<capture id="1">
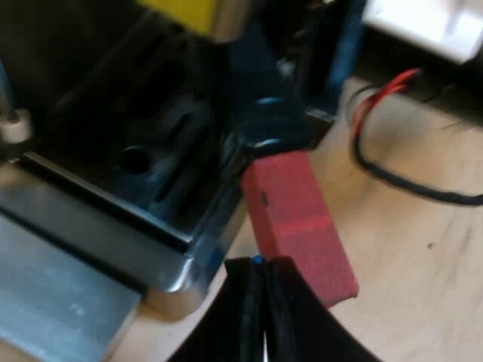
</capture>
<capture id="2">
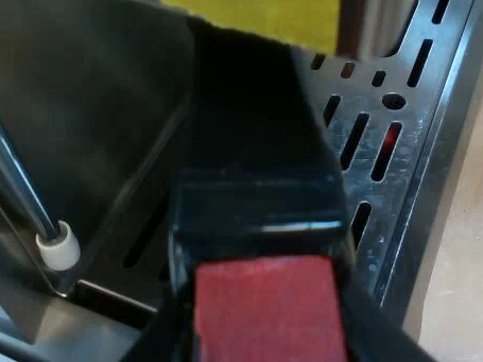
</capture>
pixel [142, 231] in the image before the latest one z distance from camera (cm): 26.2
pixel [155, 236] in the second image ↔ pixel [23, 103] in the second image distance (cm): 8.7
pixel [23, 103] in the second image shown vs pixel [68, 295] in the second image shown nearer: pixel [23, 103] in the second image shown
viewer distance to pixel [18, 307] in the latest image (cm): 23.1
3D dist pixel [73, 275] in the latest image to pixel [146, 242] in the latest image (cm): 3.1
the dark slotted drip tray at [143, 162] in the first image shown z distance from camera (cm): 27.9
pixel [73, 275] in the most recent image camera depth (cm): 25.0
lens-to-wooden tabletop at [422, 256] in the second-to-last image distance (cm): 36.9
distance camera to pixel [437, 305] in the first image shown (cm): 35.2
